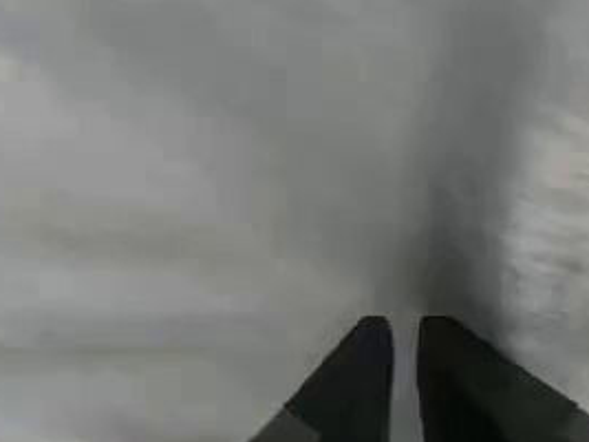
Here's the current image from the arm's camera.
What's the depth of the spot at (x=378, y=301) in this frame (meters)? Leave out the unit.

0.119

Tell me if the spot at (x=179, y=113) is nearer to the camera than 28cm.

Yes

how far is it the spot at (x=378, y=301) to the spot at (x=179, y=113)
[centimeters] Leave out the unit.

4.4

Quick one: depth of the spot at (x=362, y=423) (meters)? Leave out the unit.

0.071

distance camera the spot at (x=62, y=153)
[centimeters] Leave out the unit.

11.8

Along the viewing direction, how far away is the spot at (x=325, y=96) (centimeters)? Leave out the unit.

10.9

